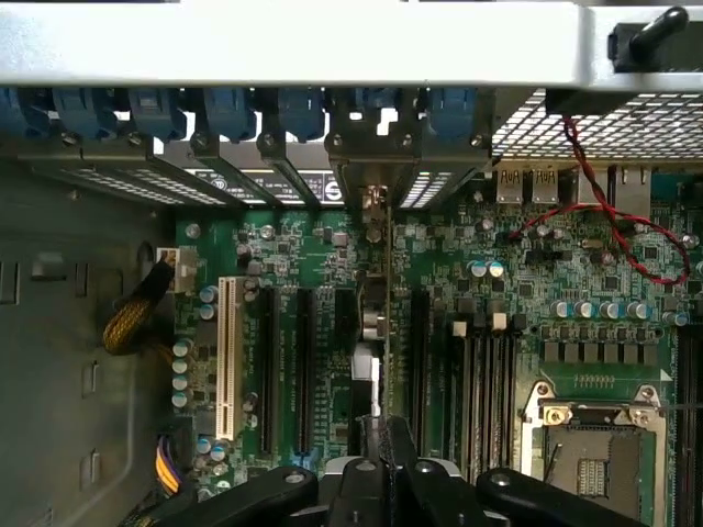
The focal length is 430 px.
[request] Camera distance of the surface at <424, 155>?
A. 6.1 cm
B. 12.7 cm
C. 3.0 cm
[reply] B.
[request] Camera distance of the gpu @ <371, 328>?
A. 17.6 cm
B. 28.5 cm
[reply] A.
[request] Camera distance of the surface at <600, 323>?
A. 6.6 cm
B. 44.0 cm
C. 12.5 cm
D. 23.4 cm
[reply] D.
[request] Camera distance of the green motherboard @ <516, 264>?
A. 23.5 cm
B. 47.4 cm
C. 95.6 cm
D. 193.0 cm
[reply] A.
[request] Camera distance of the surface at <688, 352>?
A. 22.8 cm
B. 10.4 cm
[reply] A.
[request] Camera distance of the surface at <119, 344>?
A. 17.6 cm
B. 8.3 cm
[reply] A.
